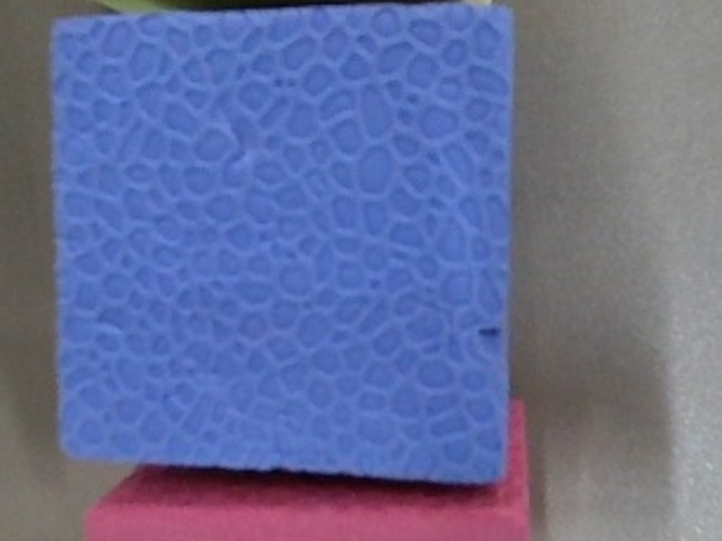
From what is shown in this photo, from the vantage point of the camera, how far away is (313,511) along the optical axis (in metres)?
0.115

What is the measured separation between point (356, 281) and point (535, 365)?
6.9 cm

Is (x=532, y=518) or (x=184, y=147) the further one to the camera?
(x=532, y=518)

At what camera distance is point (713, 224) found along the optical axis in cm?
16.1

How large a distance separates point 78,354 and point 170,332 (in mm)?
12

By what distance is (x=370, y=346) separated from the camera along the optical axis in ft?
0.359

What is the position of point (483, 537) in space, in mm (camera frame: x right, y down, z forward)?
(15, 33, 112)

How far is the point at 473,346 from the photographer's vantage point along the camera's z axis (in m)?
0.108

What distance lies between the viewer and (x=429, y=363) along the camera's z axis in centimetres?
10.9

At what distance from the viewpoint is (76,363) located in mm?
114

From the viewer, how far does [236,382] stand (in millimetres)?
112

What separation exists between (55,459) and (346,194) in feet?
0.358

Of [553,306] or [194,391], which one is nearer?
[194,391]

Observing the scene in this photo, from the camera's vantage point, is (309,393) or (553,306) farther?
(553,306)

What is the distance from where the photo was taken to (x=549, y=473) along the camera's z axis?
170 millimetres

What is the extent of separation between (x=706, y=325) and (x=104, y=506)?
0.107 m

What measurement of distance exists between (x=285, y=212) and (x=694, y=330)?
3.51 inches

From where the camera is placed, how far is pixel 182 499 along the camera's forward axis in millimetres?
118

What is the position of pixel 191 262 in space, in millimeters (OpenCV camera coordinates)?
(-21, -1, 112)

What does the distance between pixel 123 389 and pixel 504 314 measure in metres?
0.048

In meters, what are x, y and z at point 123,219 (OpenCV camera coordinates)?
(-0.029, -0.006, 0.112)
